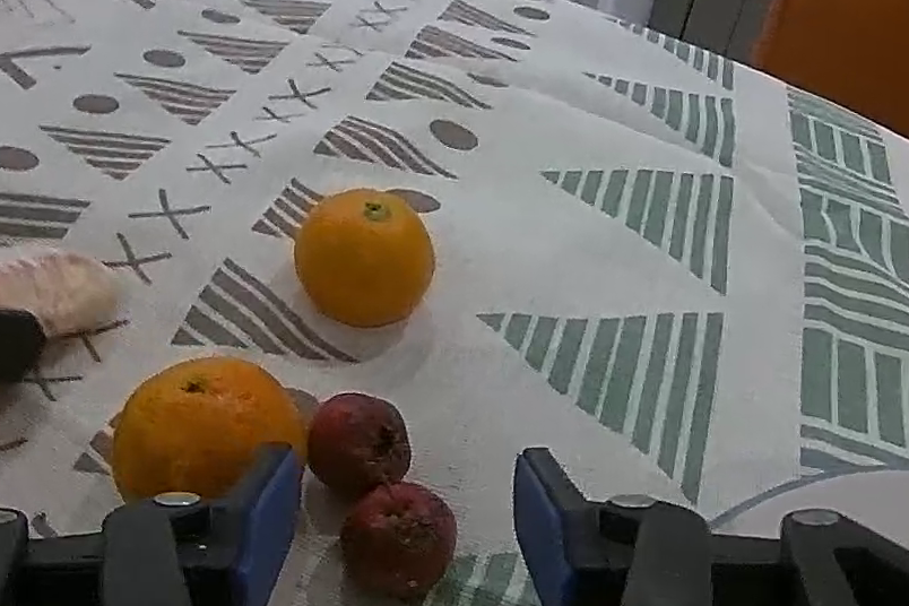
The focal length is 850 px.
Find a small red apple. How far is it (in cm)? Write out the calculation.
Position in the image: (400, 533)
Edges: (349, 511), (445, 569)
Size in pixels = √((445 - 349)² + (569 - 511)²) = 112 px
True size ≈ 2.4 cm
Distance = focal length · true size / size in pixels = 850 · 2.4 / 112 = 18.2 cm
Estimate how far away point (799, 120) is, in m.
0.377
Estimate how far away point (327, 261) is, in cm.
22.5
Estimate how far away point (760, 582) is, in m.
0.085
